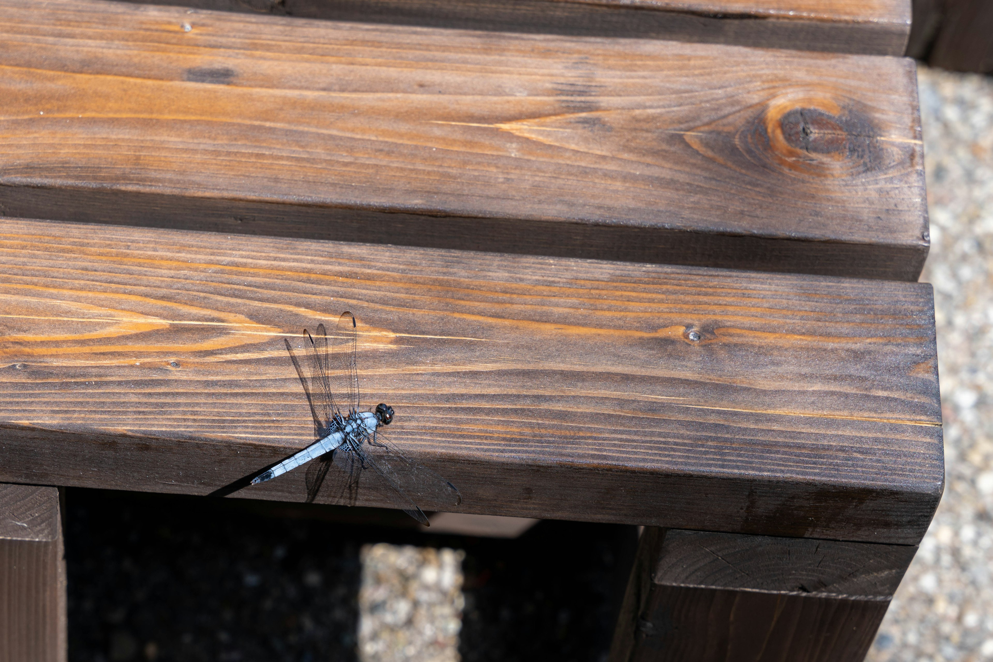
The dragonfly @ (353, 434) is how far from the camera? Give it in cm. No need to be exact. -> 42cm.
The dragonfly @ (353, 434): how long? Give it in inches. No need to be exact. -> 3in.
